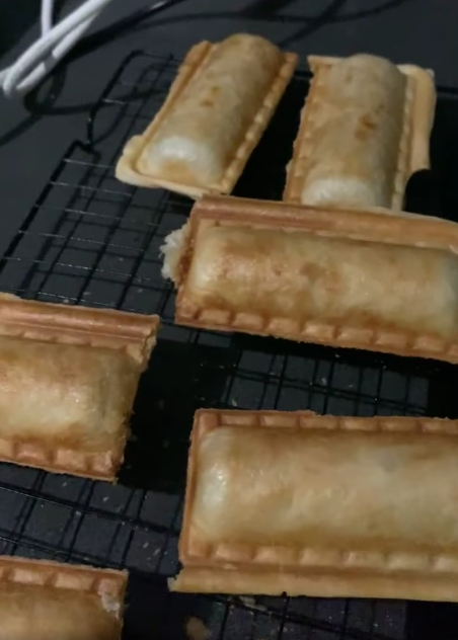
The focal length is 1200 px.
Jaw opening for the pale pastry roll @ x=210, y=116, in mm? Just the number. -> 55
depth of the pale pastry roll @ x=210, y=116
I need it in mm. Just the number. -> 630
